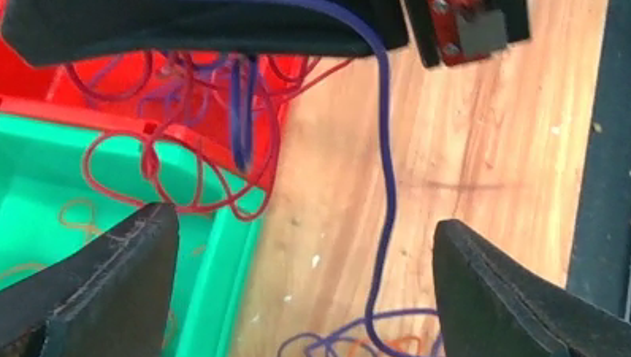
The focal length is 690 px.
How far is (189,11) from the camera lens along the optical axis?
123mm

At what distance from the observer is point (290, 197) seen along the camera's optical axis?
1.355 feet

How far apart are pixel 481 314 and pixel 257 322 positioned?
29.4 centimetres

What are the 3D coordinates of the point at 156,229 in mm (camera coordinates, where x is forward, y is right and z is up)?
(129, -30, -9)

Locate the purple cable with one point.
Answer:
(386, 154)

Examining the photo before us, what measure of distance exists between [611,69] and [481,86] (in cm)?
8.4

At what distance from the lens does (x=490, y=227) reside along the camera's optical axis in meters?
0.396

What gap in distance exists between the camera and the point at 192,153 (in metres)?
0.350

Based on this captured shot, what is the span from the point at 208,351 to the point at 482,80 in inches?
9.16

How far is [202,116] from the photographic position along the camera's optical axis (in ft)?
1.202

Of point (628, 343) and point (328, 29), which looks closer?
point (628, 343)

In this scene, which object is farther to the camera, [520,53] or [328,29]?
[520,53]

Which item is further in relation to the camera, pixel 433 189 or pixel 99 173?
pixel 433 189

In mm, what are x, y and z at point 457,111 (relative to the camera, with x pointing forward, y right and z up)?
(424, 87, 41)

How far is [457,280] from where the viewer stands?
0.122m

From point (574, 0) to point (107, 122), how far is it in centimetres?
30.6

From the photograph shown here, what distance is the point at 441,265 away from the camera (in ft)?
0.442

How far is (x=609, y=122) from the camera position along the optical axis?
16.47 inches
